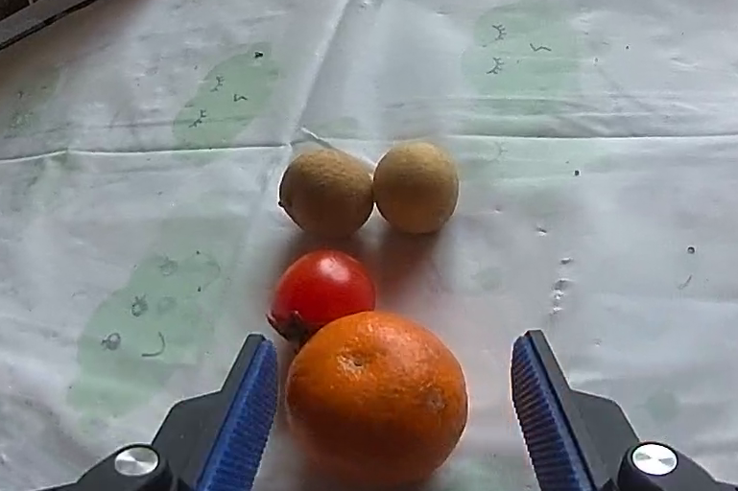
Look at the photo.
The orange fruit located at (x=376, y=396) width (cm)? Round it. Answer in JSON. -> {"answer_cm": 4}
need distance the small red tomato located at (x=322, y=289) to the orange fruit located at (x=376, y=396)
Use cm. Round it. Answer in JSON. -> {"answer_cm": 4}
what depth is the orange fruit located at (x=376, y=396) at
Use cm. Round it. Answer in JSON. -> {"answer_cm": 11}
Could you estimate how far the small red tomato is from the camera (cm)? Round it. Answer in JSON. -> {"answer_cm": 14}
